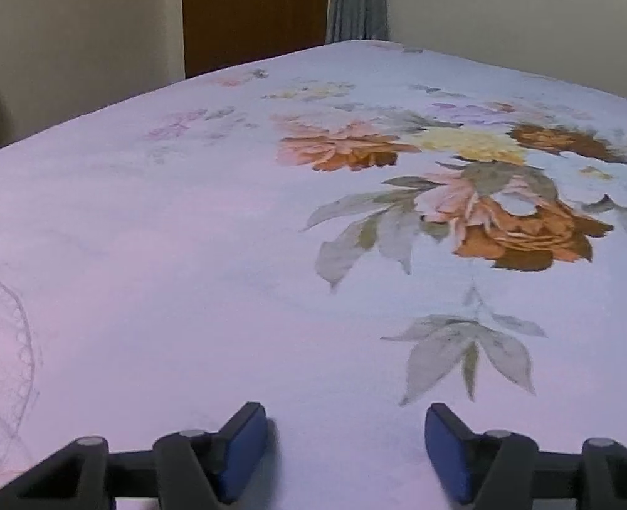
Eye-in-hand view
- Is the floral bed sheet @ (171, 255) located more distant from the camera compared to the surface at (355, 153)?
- No.
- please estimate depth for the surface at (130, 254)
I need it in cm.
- I'd say 23.8 cm.
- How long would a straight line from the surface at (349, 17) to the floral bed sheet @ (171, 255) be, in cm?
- I get 162.7 cm.
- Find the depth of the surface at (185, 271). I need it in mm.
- Maybe 223 mm.
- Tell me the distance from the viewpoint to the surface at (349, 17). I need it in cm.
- The depth is 158.3 cm.
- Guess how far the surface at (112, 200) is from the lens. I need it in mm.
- I'd estimate 297 mm.
